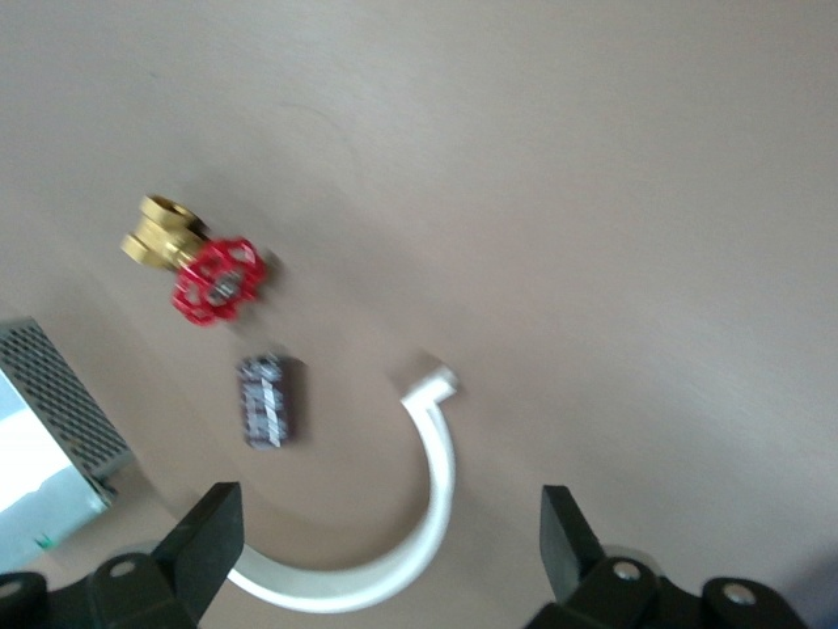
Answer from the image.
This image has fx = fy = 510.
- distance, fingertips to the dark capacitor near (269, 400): 13 cm
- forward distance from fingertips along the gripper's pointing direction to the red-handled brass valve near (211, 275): 9 cm
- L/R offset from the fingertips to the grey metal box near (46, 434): left: 20 cm
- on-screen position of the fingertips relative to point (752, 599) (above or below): above
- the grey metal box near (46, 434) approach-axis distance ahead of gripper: 11 cm
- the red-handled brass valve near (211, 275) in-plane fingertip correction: left: 9 cm, up: 8 cm
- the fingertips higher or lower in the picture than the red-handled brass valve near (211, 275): lower
